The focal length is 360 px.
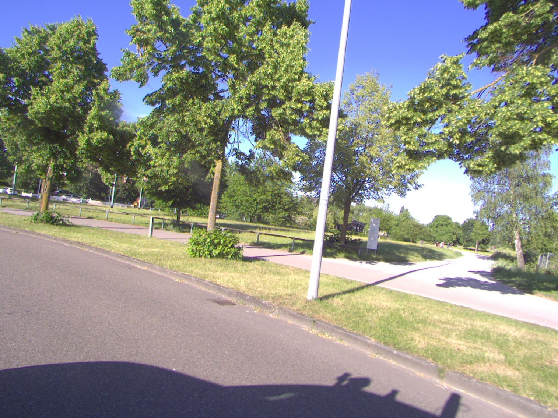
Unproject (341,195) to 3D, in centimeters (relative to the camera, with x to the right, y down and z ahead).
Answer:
(271, -55, 1570)

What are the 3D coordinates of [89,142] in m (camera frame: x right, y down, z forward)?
(-8.02, -2.69, 15.47)

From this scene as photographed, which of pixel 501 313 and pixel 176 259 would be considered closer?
pixel 501 313

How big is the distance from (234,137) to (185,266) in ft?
17.1

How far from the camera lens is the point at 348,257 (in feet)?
55.4

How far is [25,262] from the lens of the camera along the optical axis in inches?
303

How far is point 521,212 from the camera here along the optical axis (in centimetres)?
3142

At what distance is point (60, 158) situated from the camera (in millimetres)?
16831

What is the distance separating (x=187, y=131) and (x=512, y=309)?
9.90 meters

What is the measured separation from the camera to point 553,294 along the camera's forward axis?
39.9ft

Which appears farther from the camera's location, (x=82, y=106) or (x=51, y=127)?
(x=82, y=106)

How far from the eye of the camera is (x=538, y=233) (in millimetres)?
29687

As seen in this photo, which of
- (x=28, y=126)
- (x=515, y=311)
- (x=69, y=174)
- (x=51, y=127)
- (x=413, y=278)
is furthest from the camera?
(x=69, y=174)

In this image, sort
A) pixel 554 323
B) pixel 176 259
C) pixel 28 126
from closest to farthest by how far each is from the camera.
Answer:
pixel 554 323
pixel 176 259
pixel 28 126

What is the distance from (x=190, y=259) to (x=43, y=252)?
12.3 ft

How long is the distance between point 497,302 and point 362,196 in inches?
373

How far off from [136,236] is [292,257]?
7.17m

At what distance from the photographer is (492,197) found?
3070 centimetres

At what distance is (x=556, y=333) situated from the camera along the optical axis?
7.05m

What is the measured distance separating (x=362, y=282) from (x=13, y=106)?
15480 mm

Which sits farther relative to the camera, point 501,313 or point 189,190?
point 189,190

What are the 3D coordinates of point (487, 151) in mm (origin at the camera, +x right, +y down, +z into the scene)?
(3860, -1029, 6774)

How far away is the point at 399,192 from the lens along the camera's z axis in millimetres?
17016
